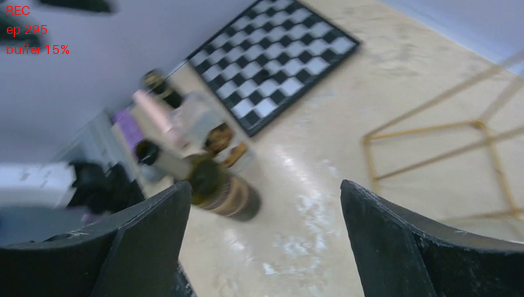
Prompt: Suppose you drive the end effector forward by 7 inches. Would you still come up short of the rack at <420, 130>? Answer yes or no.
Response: yes

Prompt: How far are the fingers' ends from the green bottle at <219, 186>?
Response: 8.6 inches

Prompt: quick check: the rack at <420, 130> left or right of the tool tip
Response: right

